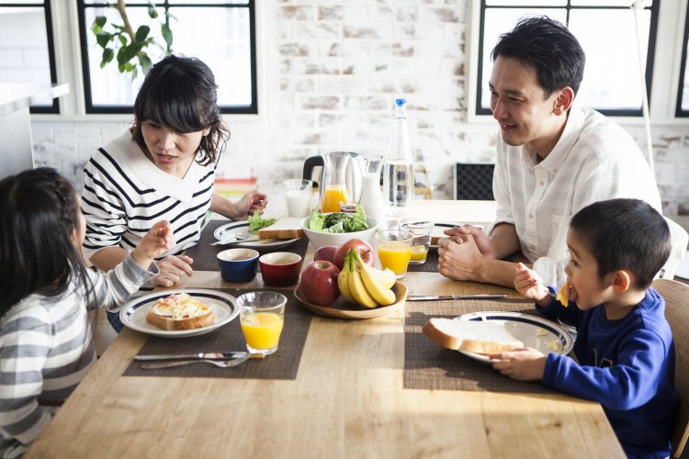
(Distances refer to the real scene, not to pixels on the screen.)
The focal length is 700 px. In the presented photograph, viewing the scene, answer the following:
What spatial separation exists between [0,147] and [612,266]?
7.12 ft

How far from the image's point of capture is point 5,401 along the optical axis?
1.17 meters

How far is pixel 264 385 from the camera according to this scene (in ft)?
3.80

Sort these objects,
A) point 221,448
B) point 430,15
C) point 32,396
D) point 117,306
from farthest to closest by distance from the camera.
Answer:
point 430,15 > point 117,306 > point 32,396 > point 221,448

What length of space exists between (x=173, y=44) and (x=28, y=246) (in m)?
2.81

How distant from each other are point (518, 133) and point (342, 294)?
72 cm

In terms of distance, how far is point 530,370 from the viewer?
1176 mm

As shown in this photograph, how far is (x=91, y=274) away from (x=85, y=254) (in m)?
0.51

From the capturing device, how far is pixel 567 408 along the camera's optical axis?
3.64 feet

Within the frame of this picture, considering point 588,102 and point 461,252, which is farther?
point 588,102

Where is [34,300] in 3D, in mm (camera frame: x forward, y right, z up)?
(1253, -558, -128)

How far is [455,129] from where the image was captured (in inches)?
151

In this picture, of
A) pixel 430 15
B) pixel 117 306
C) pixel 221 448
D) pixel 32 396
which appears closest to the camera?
pixel 221 448

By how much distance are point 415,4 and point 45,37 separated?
6.68 feet

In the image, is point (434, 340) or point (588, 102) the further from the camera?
point (588, 102)

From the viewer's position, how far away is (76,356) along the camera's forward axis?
132cm

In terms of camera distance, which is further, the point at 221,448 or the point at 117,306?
the point at 117,306

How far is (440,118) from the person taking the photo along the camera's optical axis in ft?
12.5

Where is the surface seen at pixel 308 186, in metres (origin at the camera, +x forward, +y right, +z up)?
(2.14, -0.11, 0.13)

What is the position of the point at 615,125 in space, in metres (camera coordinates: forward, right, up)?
(1.84, 0.71, 0.27)

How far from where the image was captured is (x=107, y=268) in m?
1.81

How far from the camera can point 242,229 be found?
2068 millimetres

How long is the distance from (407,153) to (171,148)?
773 millimetres
